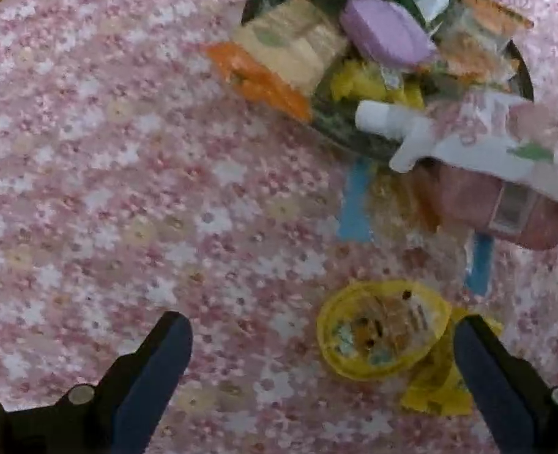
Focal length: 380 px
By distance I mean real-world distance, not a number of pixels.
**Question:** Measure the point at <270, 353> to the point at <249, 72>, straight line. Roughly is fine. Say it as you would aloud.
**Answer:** Eleven centimetres

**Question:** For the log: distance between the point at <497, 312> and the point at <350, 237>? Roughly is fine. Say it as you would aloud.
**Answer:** Eight centimetres

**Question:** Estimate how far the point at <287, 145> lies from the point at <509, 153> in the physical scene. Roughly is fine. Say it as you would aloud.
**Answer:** Ten centimetres

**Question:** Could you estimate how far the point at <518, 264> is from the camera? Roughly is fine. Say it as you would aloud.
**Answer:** Fifteen centimetres

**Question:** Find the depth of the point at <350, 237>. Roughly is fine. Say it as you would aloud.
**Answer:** Thirteen centimetres

